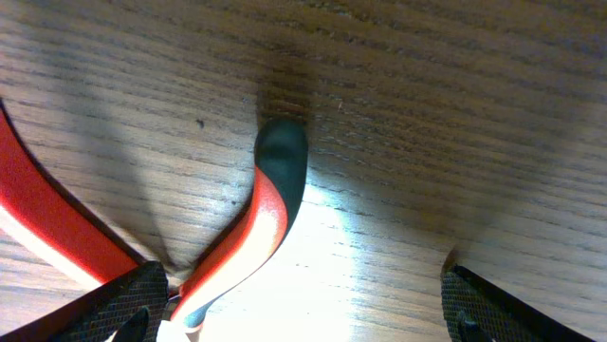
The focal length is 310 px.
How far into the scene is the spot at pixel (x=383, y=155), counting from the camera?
Around 7.5 centimetres.
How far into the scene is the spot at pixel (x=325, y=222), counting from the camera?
Around 8.7 centimetres.
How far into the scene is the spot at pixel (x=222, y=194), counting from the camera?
Around 8.3 centimetres.
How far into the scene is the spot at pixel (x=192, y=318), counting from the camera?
Around 10.2 centimetres.
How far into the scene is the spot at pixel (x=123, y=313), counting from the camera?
Around 7.5 centimetres.
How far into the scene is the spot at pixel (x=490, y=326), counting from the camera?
Around 7.1 centimetres.
